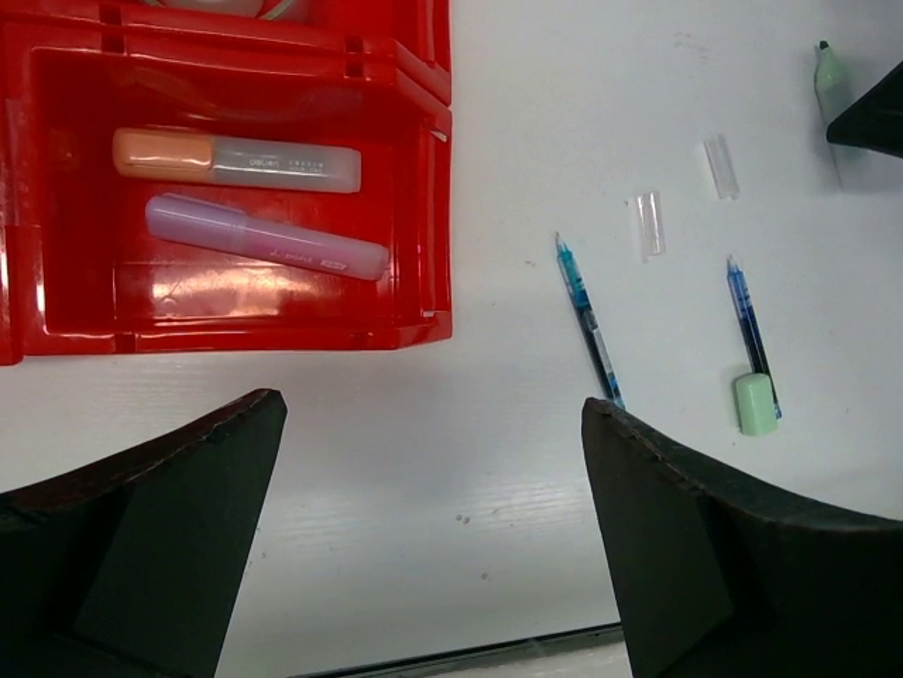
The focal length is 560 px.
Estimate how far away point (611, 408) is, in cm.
13.0
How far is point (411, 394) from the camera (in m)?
0.322
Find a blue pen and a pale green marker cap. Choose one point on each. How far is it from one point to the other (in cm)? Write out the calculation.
Blue pen: pixel (566, 257), depth ≈ 34.0 cm
Pale green marker cap: pixel (754, 394), depth ≈ 37.5 cm
Offset across the image ≈ 16.1 cm
Depth offset = 37.5 - 34.0 = 3.5 cm
Straight-line distance = sqrt(offset across the image^2 + depth offset^2) = sqrt(16.1^2 + 3.5^2) = 16.5 cm
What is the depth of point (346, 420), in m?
0.313
